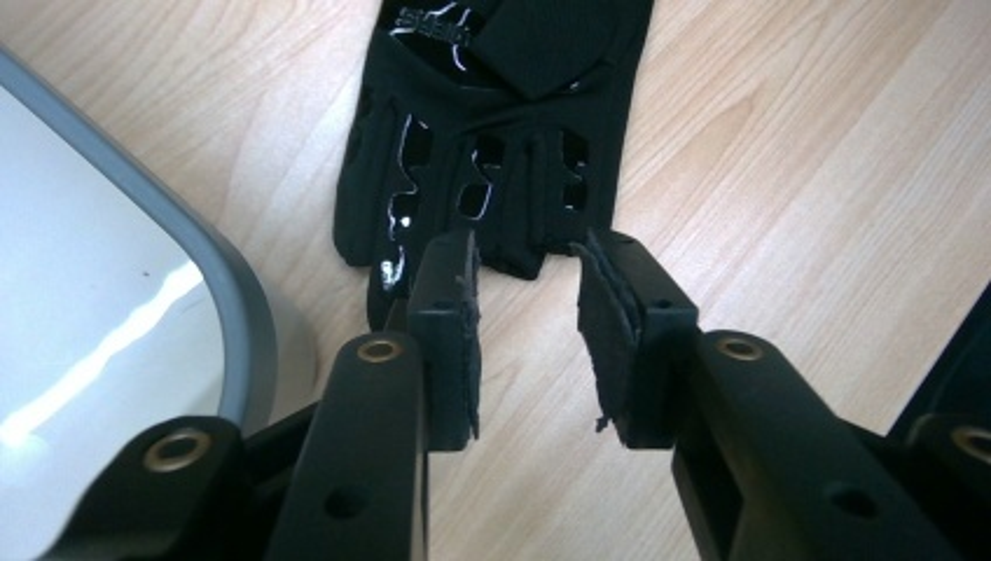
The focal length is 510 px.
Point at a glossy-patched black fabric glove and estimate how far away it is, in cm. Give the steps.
Location: (499, 129)
Edges: (349, 134), (615, 184)
Size in the image = sqrt((615 - 349)**2 + (184 - 134)**2) = 271 px
Real size ~ 9.6 cm
Distance from the camera = focal length * real size / size in the image = 510 * 9.6 / 271 = 18.1 cm
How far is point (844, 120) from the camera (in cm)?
20.8
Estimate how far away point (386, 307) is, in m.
0.169
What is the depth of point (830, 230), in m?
0.200
